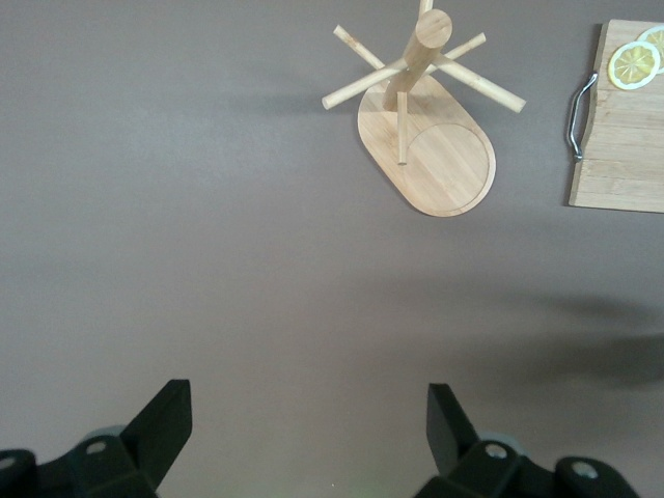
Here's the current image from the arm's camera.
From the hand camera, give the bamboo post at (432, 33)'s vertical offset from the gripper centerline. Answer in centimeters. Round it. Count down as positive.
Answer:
-20
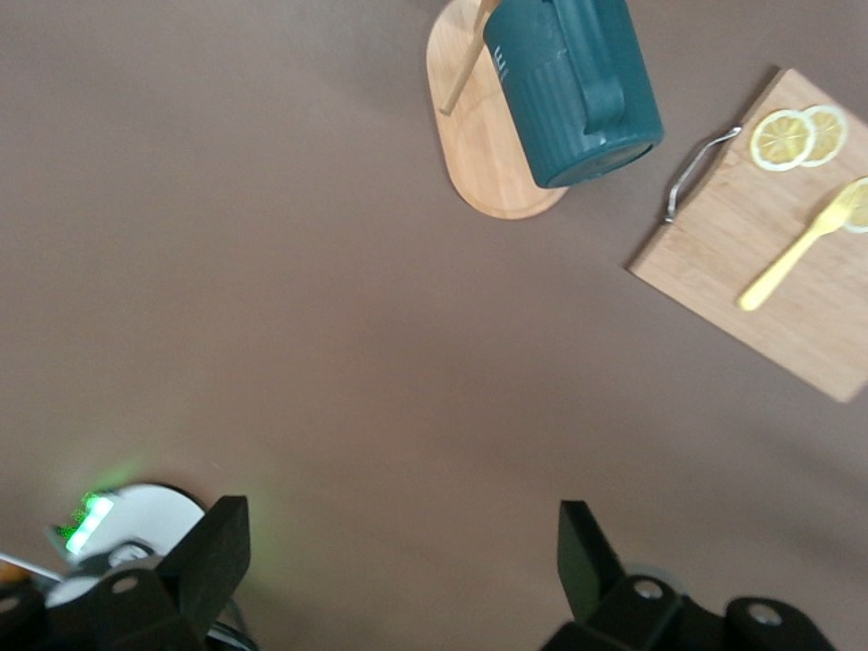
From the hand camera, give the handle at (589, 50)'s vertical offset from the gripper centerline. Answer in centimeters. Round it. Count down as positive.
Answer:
-19
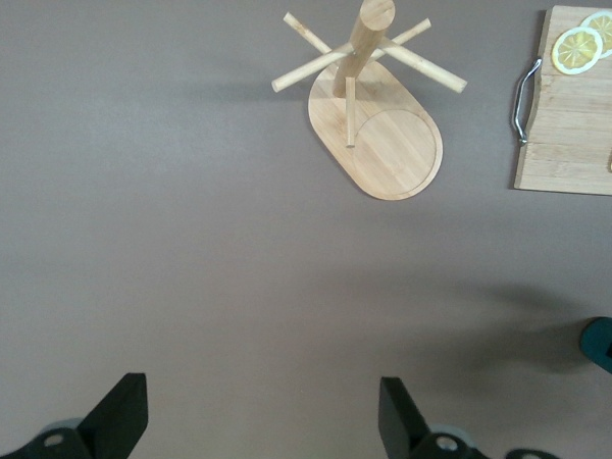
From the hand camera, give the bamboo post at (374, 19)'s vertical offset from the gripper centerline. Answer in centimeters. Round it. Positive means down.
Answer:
-22
